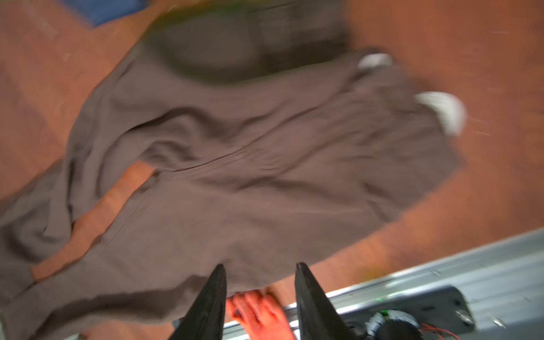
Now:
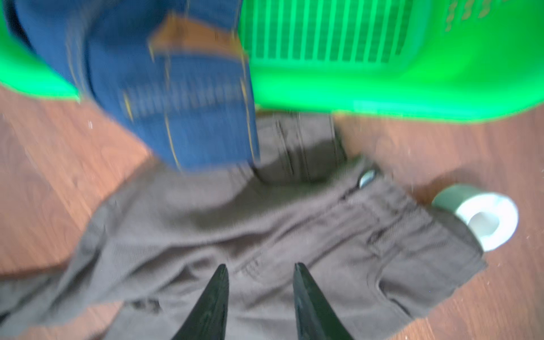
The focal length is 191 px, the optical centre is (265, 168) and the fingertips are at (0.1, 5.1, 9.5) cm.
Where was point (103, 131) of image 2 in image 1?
[78, 62]
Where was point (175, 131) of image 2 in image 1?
out of view
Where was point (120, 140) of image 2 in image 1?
[92, 67]
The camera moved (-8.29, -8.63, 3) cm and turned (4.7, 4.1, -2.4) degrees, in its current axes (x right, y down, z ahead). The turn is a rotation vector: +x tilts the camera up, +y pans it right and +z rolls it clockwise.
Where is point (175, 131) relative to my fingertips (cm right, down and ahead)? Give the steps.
Match in image 1: out of view, so can't triangulate
Depth ≈ 8.9 cm
Right of the camera = (x - centre x) · depth / focal length = (175 - 265) · 8.9 / 191 = -4.2 cm
Down from the camera = (y - centre y) · depth / focal length = (131 - 168) · 8.9 / 191 = -1.7 cm
From the fingertips = (right, down, depth) - fingertips = (-4.2, -1.7, 8.9) - (0.1, 5.1, 9.5) = (-4.3, -6.8, -0.6) cm
Would closing now pinch that exact spot? no
